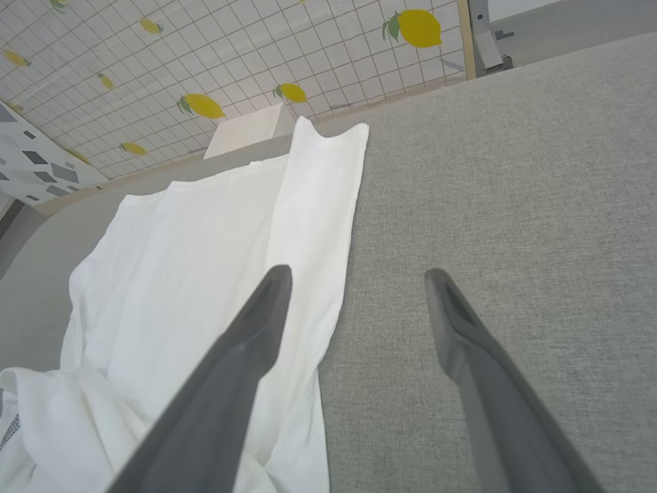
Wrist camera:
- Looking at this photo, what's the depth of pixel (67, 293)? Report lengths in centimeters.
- Roughly 38.3cm.
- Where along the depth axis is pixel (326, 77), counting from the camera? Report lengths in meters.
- 0.784m.
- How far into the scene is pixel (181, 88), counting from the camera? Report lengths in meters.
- 0.867m, roughly.
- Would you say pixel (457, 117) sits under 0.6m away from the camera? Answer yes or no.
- yes
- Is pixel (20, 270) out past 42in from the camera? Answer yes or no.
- no
